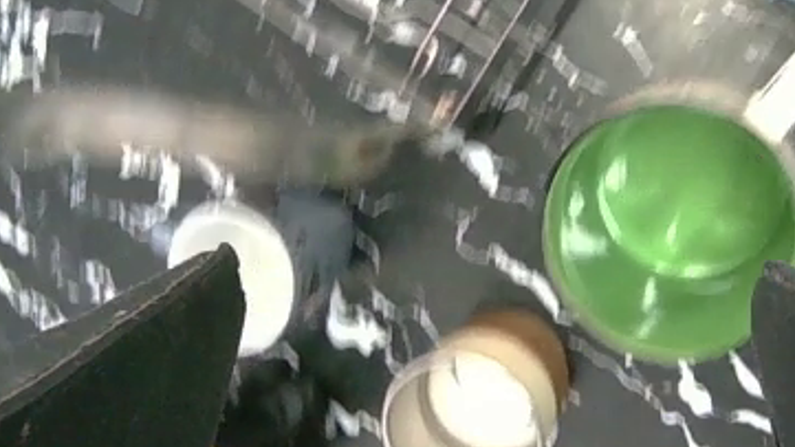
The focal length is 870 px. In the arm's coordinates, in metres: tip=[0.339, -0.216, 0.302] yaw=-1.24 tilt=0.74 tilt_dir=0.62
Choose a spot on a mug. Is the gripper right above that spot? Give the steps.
Mug: pixel (677, 197)
Where the gripper would land: (627, 130)
Error right in the image ≈ 0.017 m
Error up in the image ≈ -0.029 m
Image right, in the arm's axes = (cos(yaw), sin(yaw)) = (cos(-1.24), sin(-1.24)) = (0.325, -0.946)
Image up, in the arm's axes = (-sin(yaw), cos(yaw)) = (0.946, 0.325)
Move = error right × image right + error up × image up = 0.017 × (0.325, -0.946) + (-0.029) × (0.946, 0.325) = (-0.022, -0.026) m
Target = tip + move = (0.339, -0.216) + (-0.022, -0.026) = (0.317, -0.242) m
Distance to move = √((-0.022)² + (-0.026)²) = 0.034 m
Lined up (within 0.02 m)? 0.034 ≥ 0.02, so no
